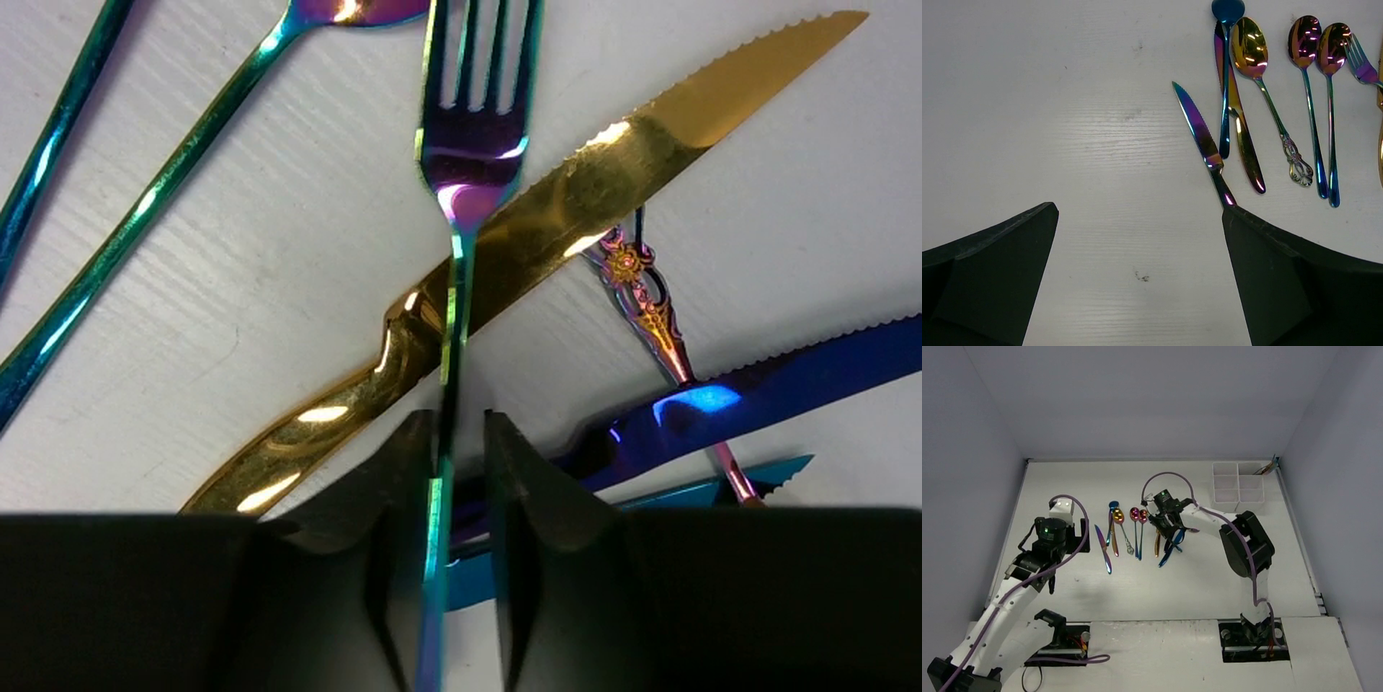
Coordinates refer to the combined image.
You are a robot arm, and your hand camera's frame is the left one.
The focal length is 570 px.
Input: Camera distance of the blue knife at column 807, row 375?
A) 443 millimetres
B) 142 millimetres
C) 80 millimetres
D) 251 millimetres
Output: B
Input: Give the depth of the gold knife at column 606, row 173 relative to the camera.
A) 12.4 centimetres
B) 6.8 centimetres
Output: A
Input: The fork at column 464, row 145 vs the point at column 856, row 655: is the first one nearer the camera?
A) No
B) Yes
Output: A
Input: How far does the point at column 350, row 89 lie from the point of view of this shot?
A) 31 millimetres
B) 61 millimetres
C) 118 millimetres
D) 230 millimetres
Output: C
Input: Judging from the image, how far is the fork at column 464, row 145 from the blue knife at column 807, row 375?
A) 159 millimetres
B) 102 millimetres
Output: B
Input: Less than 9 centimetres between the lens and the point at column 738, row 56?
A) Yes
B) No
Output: B
